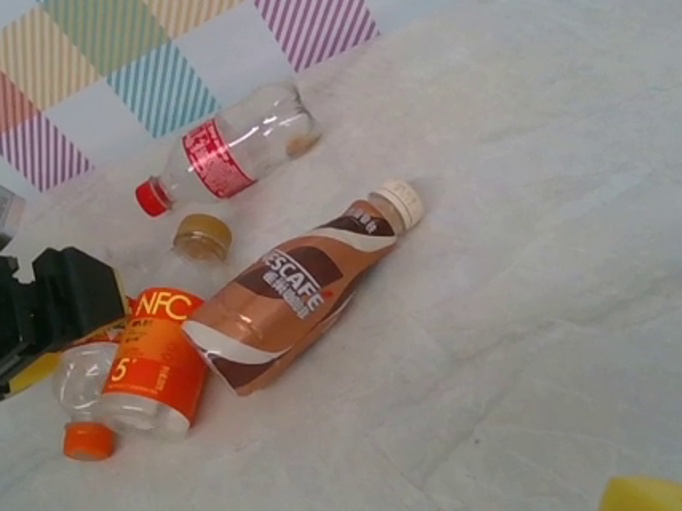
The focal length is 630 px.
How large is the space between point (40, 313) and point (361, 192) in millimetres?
231

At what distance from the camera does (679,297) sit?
12.28 inches

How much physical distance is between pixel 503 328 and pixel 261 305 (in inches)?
5.12

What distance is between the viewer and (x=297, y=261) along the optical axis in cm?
36.1

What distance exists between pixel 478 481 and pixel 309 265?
0.143 m

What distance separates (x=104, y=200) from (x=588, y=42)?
45.2cm

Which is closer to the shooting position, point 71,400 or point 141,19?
point 71,400

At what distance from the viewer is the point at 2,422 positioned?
1.572 ft

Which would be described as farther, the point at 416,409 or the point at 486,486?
the point at 416,409

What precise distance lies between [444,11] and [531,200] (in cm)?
23.7

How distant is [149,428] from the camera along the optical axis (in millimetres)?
378

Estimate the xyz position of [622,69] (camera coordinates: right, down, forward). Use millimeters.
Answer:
(175, -117, 418)

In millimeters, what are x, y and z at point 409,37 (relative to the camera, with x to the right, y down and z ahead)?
(57, -185, 547)

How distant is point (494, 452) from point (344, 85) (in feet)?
1.148

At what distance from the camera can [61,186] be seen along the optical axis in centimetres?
69.0

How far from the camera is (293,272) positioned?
355 millimetres

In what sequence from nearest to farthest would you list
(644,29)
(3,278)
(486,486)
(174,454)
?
(486,486) → (3,278) → (174,454) → (644,29)

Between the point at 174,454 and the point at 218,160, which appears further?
the point at 218,160

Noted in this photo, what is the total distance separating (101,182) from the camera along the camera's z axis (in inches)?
25.63

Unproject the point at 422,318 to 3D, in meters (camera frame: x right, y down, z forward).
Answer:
(0.046, 0.036, 0.366)

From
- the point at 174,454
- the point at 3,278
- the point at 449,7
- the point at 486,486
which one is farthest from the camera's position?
the point at 449,7

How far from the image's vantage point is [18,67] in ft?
1.971

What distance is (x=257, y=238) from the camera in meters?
0.475
